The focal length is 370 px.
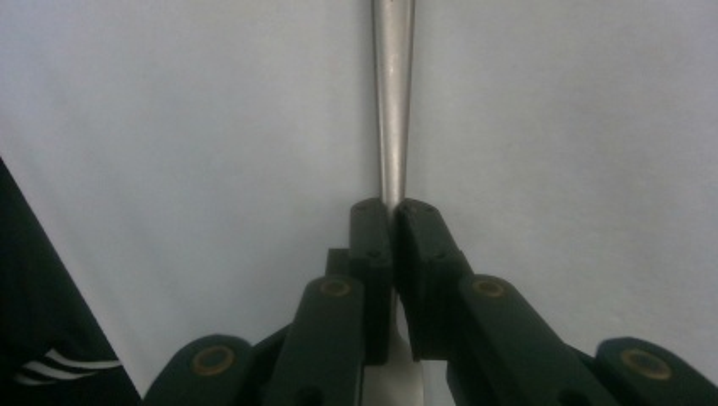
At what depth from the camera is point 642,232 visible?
11.4 cm

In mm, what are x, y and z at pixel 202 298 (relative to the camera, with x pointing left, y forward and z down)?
(49, 116, 30)

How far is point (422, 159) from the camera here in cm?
11.1

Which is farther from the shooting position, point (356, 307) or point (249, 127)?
point (249, 127)

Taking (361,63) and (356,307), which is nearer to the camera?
(356,307)

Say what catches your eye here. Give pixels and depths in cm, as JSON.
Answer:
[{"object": "utensil", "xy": [393, 100], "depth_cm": 8.9}]

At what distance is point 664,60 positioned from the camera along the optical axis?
0.110 m

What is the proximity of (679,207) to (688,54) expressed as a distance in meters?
0.046

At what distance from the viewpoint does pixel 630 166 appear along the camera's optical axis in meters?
0.113

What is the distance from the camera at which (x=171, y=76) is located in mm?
110

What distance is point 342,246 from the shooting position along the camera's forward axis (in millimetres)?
113

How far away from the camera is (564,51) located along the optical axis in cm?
11.0

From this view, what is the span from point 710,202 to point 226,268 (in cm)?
15.2

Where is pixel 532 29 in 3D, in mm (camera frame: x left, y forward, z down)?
(-52, 110, -52)

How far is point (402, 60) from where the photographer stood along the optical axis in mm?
89

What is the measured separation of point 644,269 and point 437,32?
98 mm

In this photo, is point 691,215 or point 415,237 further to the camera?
point 691,215
